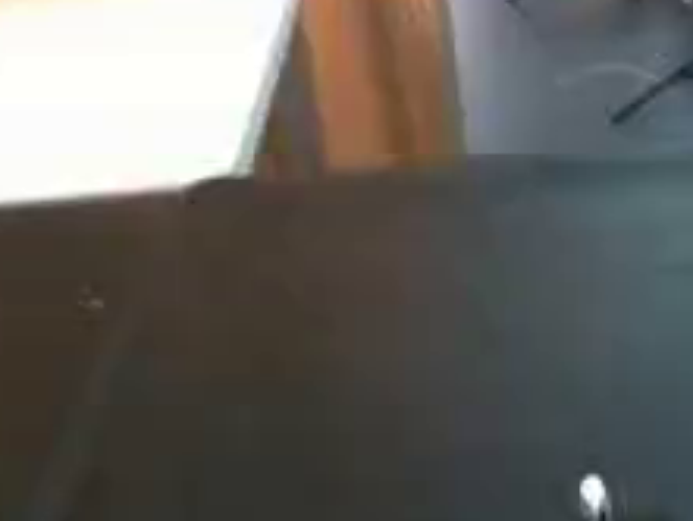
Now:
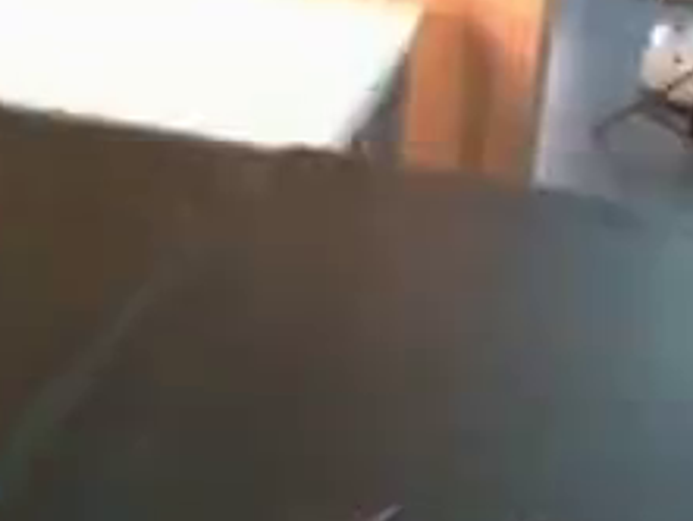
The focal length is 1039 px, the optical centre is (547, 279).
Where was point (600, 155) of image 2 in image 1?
[520, 26]
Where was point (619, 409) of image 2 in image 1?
[607, 415]
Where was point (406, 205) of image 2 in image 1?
[332, 220]
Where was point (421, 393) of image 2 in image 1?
[398, 458]
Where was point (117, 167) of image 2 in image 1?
[18, 262]
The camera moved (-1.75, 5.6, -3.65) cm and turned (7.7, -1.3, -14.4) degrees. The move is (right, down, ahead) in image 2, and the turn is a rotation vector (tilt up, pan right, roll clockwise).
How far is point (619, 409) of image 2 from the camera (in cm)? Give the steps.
In image 1: (607, 415)
Lens distortion: small
With the camera's turn undone = (607, 415) rotated by (-7.7, 1.3, 14.4) degrees = (578, 573)
Disparity in y = 573 − 409 = 164 px
Pixels from centre = 573 − 279 = 294 px
Depth = (focal length × move down − pixels from centre × move ahead) / disparity = (1039 × 5.6 − 294 × (-3.65)) / 164 = (5818.4 − (-1073.1)) / 164 = 6891.5 / 164 = 42.0 cm
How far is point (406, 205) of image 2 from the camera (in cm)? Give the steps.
In image 1: (332, 220)
Lens distortion: small
With the camera's turn undone = (332, 220) rotated by (-7.7, 1.3, 14.4) degrees = (361, 310)
Disparity in y = 310 − 205 = 105 px
Pixels from centre = 310 − 279 = 31 px
Depth = (focal length × move down − pixels from centre × move ahead) / disparity = (1039 × 5.6 − 31 × (-3.65)) / 105 = (5818.4 − (-113.15)) / 105 = 5931.55 / 105 = 56.5 cm
